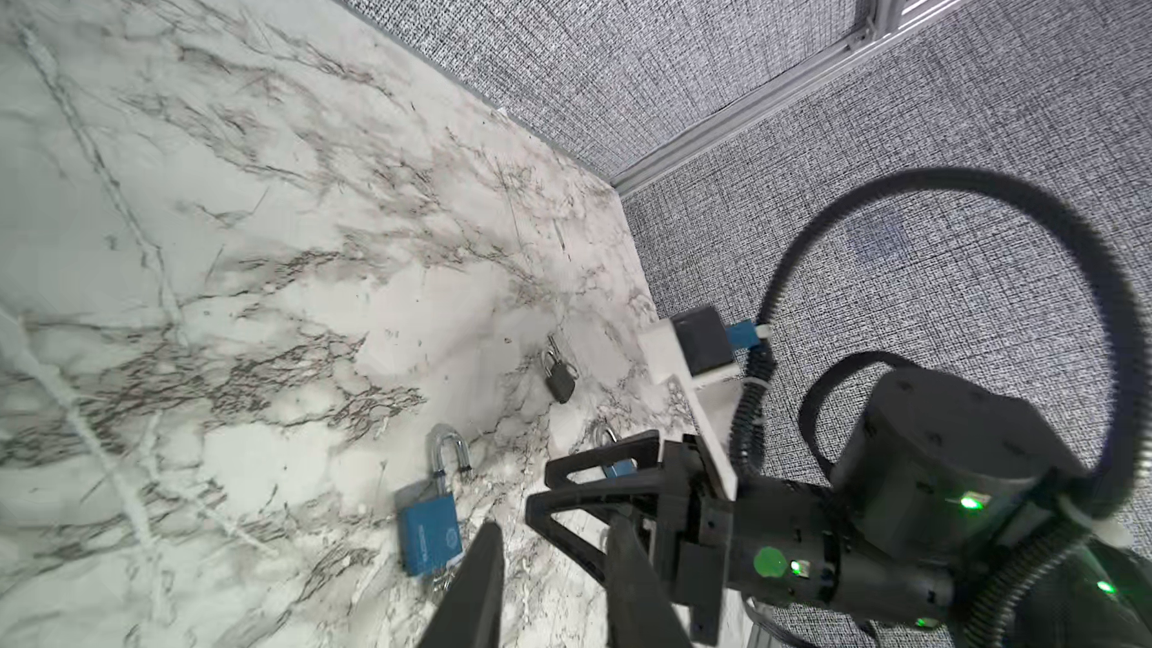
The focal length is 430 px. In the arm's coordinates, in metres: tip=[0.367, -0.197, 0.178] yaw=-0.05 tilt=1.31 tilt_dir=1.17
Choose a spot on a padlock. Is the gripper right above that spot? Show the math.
Padlock: pixel (428, 526)
Going straight down, the gripper lands at: (208, 605)
Offset right in the image ≈ 0.092 m
Offset up in the image ≈ 0.041 m
Image right, in the arm's axes = (cos(yaw), sin(yaw)) = (cos(-0.05), sin(-0.05)) = (0.999, -0.050)
Image up, in the arm's axes = (-sin(yaw), cos(yaw)) = (0.050, 0.999)
Move = offset right × image right + offset up × image up = 0.092 × (0.999, -0.050) + 0.041 × (0.050, 0.999) = (0.094, 0.036) m
New position = tip + move = (0.367, -0.197) + (0.094, 0.036) = (0.461, -0.161) m
Length of the move = √(0.094² + 0.036²) = 0.101 m
Lined up (within 0.02 m)? 0.101 ≥ 0.02, so no
